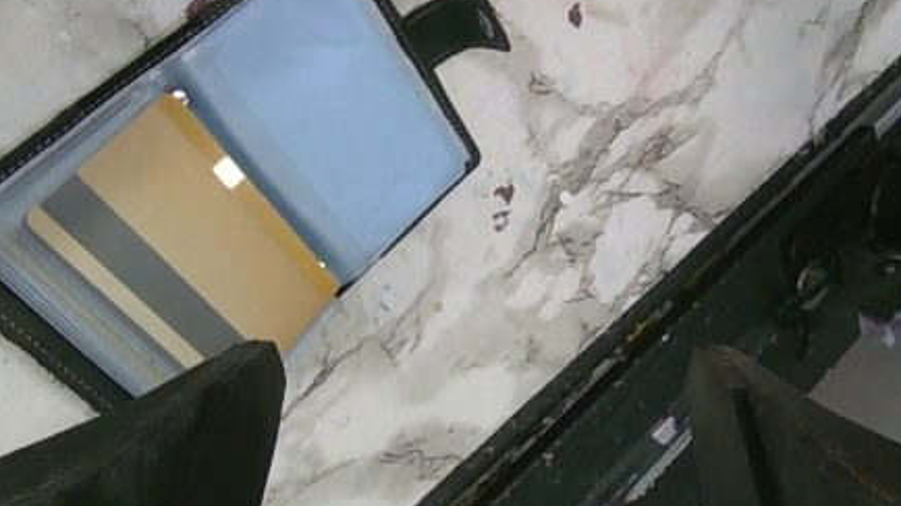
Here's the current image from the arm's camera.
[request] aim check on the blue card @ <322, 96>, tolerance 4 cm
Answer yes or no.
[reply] no
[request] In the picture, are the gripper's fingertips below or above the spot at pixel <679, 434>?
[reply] above
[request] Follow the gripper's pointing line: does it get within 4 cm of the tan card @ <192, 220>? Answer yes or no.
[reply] no
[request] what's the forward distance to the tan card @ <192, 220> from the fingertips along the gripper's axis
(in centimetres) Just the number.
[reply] 8.2
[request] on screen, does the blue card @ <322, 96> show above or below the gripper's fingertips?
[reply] above
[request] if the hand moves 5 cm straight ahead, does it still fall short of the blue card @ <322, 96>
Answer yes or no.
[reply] yes
